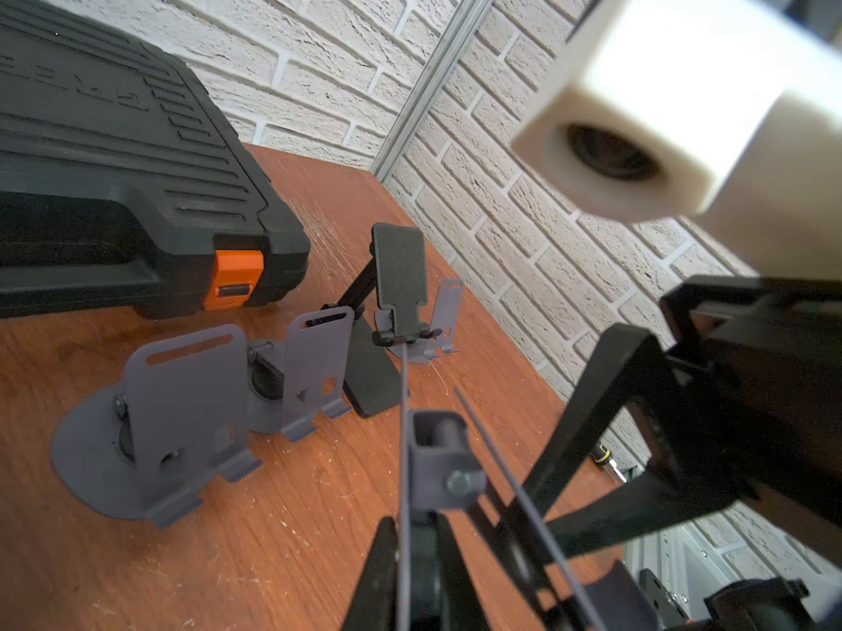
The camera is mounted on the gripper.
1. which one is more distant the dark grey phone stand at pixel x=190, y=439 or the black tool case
The black tool case
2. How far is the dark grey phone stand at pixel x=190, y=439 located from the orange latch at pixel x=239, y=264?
125 millimetres
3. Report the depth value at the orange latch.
260 millimetres
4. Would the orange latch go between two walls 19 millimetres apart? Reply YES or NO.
NO
